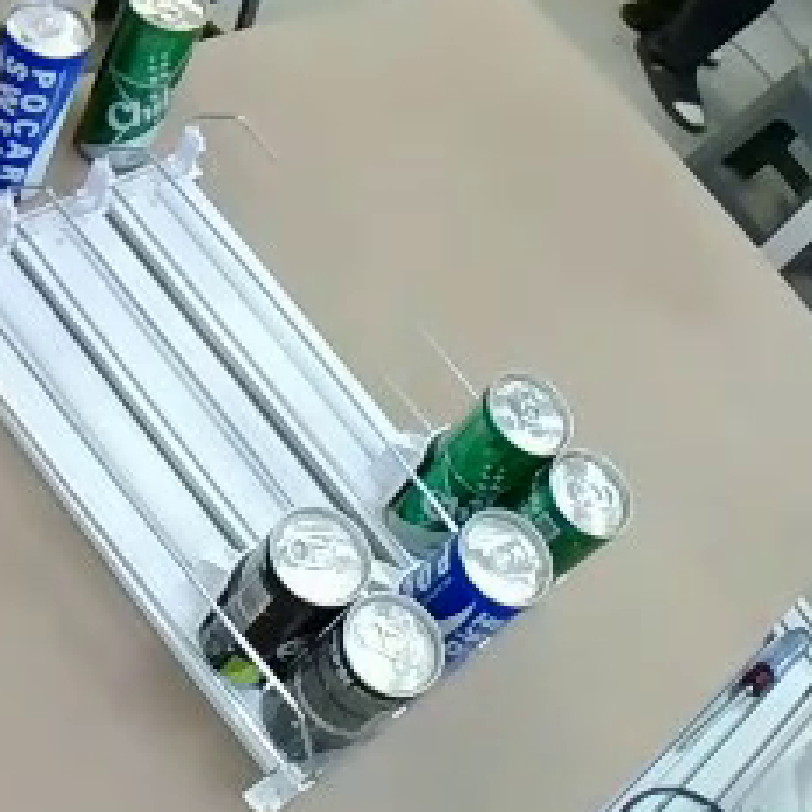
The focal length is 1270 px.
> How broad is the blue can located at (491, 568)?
That'd be about 6.4 cm.
